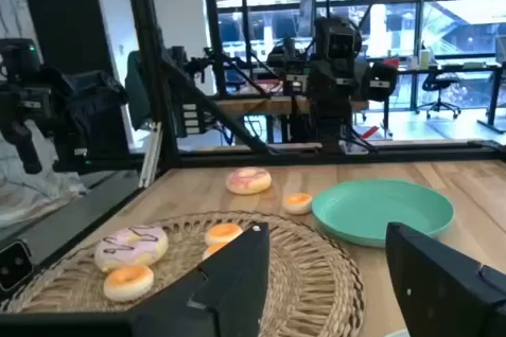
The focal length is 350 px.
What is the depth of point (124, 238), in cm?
41.3
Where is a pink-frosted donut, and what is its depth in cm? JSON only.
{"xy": [135, 247], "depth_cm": 39.4}
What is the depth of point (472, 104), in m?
4.313
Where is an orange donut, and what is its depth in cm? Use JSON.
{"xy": [127, 284], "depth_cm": 34.6}
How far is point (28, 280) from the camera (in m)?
0.394
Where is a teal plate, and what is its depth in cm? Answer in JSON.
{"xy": [356, 207], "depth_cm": 54.2}
